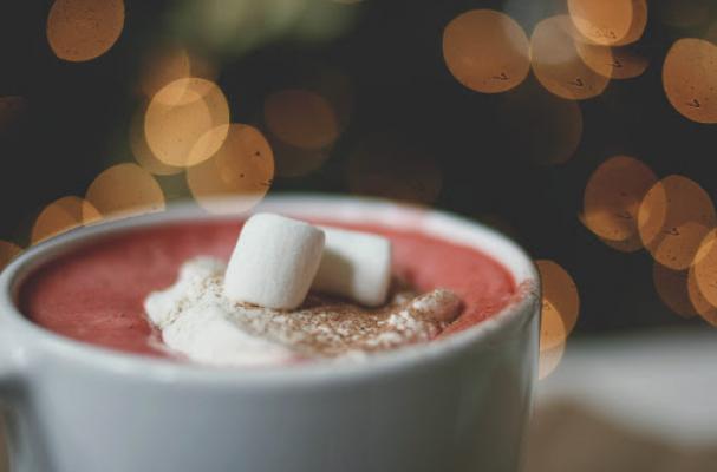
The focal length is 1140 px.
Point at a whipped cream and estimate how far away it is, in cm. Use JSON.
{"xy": [286, 330], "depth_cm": 16.5}
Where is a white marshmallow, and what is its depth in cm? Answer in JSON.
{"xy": [273, 262], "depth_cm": 17.6}
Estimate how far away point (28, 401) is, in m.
0.15
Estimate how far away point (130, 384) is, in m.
0.14
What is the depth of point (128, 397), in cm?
14.6
